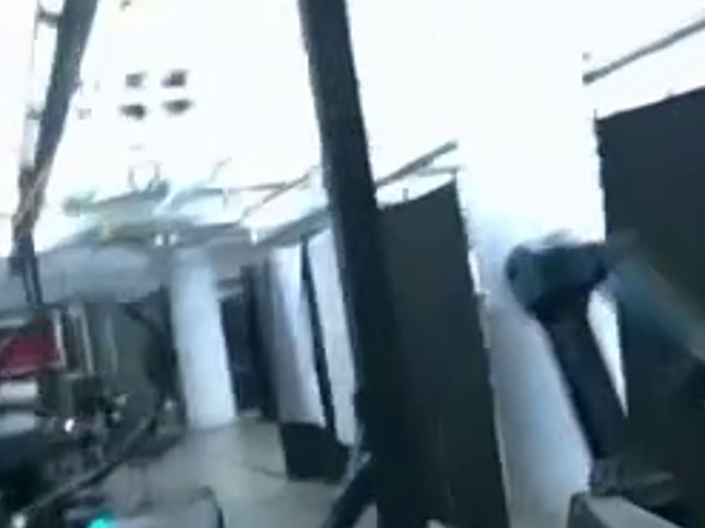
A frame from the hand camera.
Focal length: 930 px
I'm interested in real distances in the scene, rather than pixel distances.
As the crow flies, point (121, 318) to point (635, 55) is 2.6 m.
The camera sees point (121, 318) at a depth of 4.6 m.
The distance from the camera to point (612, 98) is 3.7 m.
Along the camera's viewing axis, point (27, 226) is 4.4 m out.
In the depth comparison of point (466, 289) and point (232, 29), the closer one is point (466, 289).
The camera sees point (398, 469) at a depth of 0.8 m.
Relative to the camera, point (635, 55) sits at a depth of 3.6 m.
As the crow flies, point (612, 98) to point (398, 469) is 3.2 m.
